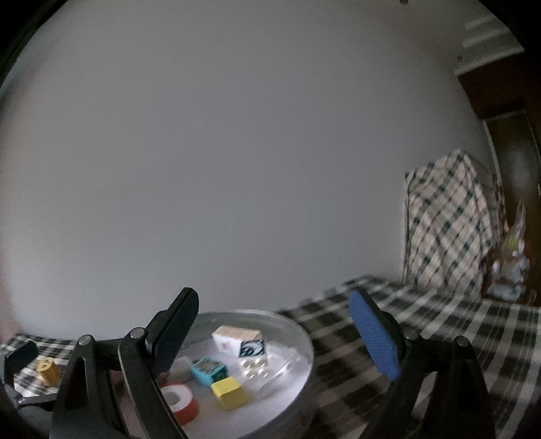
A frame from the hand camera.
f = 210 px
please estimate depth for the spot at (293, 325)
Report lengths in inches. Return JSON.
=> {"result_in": 9.6}
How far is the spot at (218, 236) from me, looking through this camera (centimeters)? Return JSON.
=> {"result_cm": 40.8}
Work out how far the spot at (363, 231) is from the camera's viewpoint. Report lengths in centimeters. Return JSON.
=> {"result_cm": 53.7}
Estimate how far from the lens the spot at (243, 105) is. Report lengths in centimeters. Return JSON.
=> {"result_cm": 41.0}
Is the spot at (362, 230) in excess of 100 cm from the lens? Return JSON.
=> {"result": false}
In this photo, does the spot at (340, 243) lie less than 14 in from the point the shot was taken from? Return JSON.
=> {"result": false}
